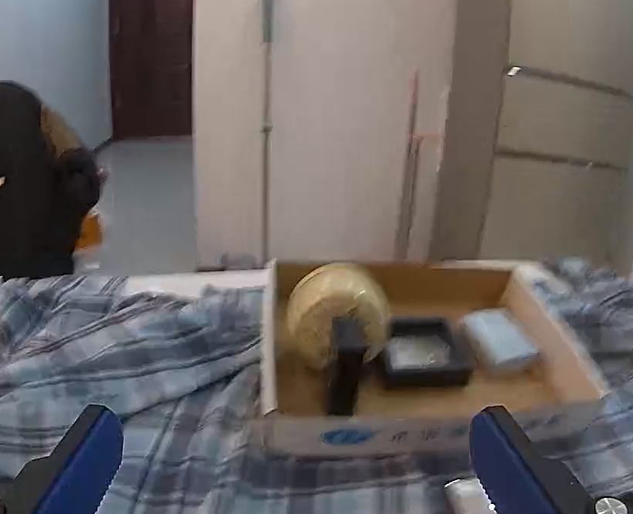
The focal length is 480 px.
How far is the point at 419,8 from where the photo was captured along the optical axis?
4.975ft

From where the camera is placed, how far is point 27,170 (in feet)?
3.894

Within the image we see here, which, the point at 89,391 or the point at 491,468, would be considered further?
the point at 89,391

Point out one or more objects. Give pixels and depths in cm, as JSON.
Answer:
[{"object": "fridge", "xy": [559, 68], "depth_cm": 117.1}, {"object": "cream jar", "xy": [336, 310], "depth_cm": 32.2}, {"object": "pale blue box", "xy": [499, 341], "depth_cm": 36.6}, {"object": "shallow cardboard box", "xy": [528, 298], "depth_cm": 39.9}, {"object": "black square tray", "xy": [428, 356], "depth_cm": 35.7}]

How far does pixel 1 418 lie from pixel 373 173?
5.391ft

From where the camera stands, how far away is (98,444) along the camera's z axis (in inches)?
3.63

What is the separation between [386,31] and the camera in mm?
1550

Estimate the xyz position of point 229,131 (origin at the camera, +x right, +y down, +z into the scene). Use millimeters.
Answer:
(-314, -459, 1660)

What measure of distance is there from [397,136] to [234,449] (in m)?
1.590

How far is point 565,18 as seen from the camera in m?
1.102

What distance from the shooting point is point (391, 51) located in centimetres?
158.1

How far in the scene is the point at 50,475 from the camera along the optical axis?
0.074 m

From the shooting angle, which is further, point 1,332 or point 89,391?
point 1,332

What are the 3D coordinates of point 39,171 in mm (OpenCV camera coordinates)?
(-813, -263, 1214)

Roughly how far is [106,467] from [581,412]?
0.307 metres

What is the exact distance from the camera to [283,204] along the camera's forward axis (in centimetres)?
179.2

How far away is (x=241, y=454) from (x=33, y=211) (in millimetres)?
1270

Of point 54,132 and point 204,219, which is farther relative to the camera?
point 204,219
